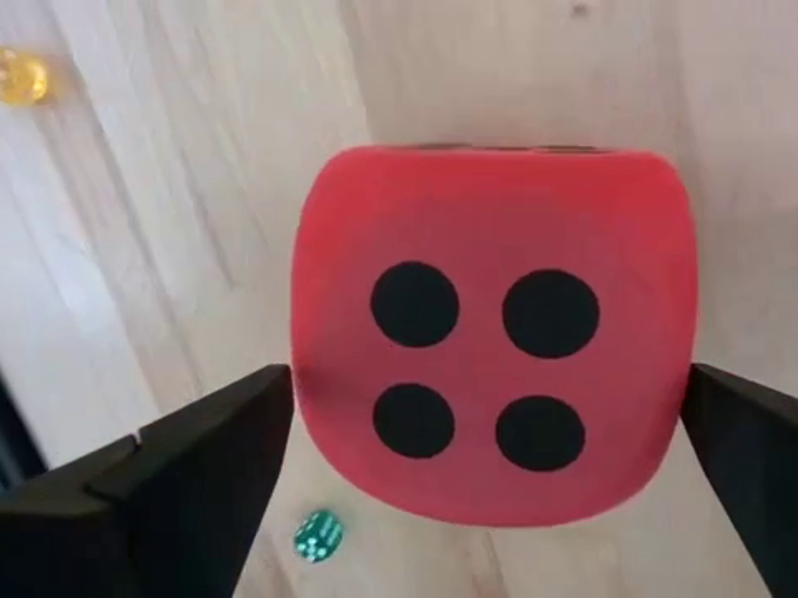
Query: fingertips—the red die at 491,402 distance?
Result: 0.010 meters
